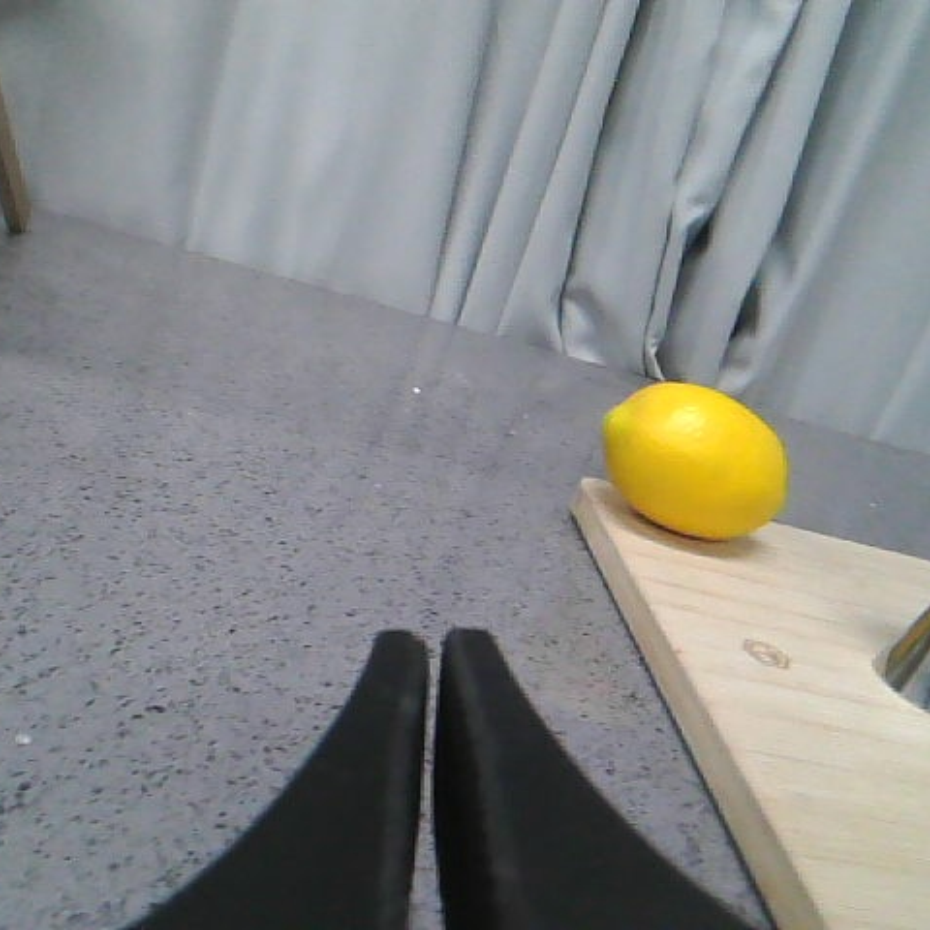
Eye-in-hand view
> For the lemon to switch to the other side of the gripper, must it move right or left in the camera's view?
Left.
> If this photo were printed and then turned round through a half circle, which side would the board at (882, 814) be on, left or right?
Left.
